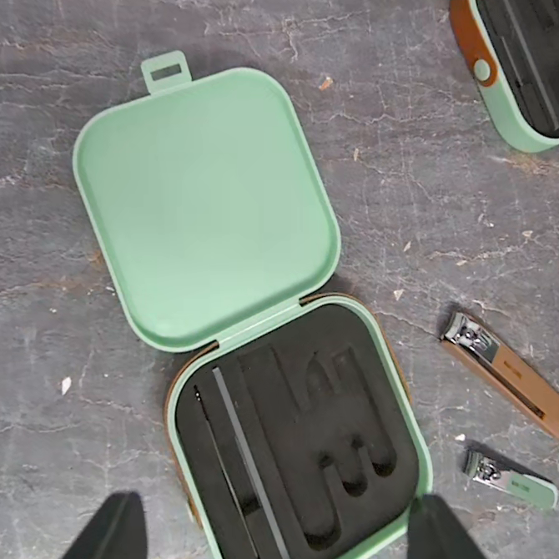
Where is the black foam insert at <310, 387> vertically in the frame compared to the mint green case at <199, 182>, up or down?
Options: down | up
down
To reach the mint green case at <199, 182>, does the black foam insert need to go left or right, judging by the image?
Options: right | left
left
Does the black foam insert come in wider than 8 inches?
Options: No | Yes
No
